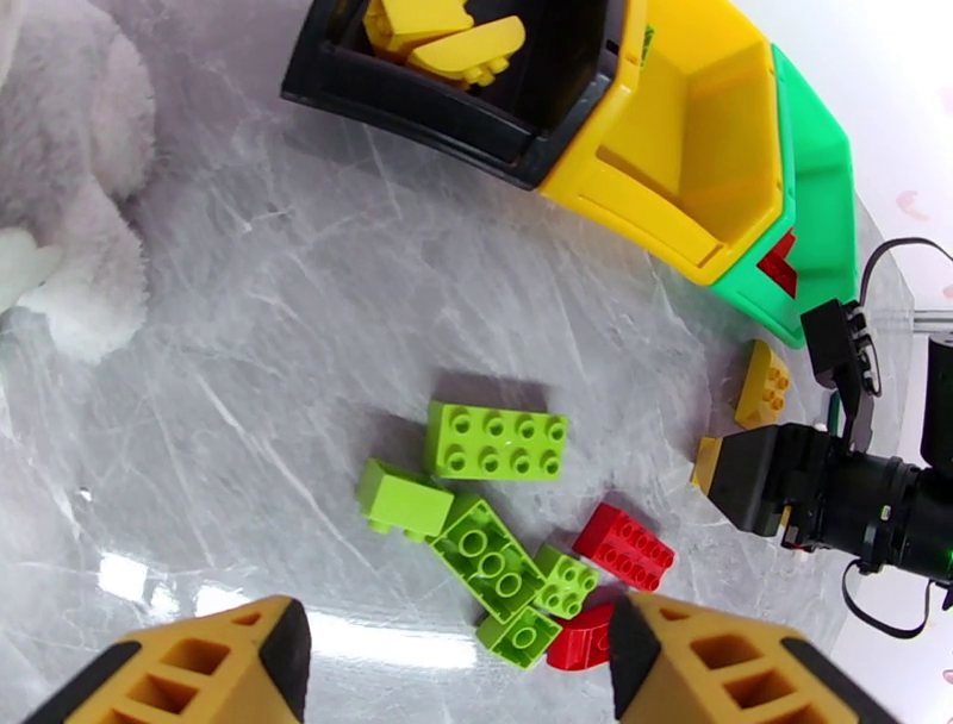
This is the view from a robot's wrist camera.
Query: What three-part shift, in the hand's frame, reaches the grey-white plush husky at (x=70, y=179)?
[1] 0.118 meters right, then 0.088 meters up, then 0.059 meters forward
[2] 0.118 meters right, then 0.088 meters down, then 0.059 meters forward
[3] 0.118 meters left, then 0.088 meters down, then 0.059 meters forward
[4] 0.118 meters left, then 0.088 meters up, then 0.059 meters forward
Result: 4
